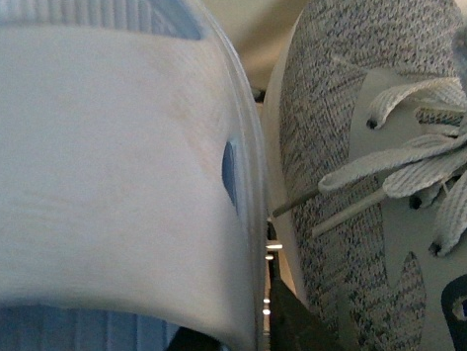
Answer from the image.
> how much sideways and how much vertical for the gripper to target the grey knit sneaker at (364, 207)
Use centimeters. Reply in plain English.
The move is 3 cm right and 2 cm up.
